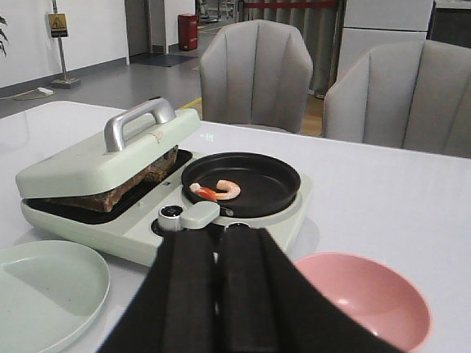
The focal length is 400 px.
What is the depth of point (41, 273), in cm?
48.2
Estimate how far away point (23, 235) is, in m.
0.567
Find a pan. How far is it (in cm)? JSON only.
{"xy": [268, 180], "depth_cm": 59.5}
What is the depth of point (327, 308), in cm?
7.5
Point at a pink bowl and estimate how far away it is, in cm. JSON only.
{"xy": [362, 287], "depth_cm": 41.8}
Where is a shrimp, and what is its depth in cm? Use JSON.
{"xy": [231, 188], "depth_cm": 55.3}
